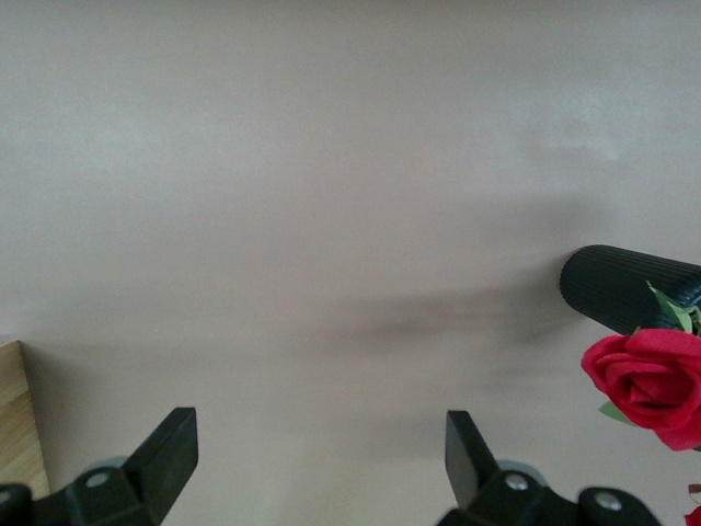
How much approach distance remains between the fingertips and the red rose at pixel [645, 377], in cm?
6.5cm

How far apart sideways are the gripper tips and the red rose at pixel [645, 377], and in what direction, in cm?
right 17.2cm

